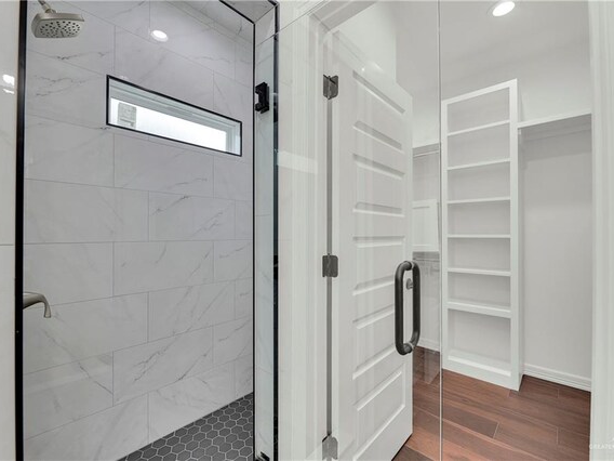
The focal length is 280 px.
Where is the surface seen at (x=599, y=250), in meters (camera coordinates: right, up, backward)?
(0.62, -0.04, -0.59)

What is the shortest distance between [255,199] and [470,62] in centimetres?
202

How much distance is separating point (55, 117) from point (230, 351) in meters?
1.70

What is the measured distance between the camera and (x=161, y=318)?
1674mm

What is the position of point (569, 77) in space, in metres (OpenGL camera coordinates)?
(1.83, 1.07, -1.95)

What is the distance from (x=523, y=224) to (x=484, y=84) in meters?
1.13

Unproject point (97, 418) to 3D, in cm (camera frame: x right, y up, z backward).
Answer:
(-108, -97, -141)

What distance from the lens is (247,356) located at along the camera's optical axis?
2098mm

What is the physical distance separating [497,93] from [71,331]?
317 centimetres

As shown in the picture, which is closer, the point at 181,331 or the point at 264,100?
the point at 264,100

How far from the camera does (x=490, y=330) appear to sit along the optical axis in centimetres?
225

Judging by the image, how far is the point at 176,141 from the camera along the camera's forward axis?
1.75 meters

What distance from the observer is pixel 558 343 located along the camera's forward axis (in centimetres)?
200

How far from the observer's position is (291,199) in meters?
1.15

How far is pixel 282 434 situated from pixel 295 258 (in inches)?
29.3

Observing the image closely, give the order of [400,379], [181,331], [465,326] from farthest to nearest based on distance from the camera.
[465,326], [181,331], [400,379]

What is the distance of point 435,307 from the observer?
134cm

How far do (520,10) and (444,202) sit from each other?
1327 mm

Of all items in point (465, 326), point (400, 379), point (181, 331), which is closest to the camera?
point (400, 379)

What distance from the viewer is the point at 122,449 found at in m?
1.48

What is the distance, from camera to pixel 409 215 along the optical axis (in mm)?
1297

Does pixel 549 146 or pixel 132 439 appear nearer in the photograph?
pixel 132 439
